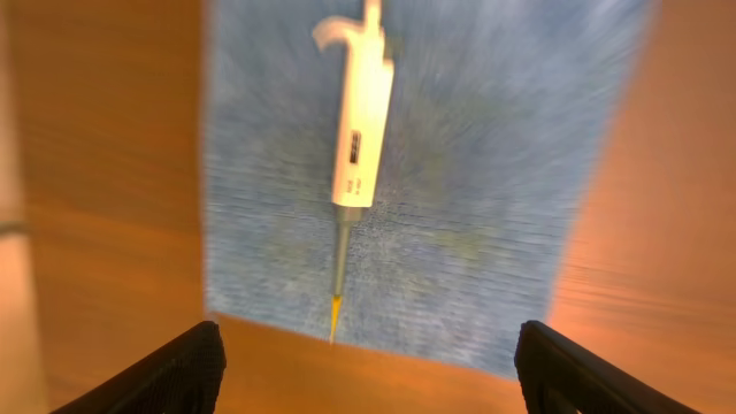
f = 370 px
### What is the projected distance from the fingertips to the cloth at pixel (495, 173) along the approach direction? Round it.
roughly 19 cm

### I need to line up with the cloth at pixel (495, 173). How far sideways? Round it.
right by 9 cm

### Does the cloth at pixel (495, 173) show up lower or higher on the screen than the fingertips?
higher

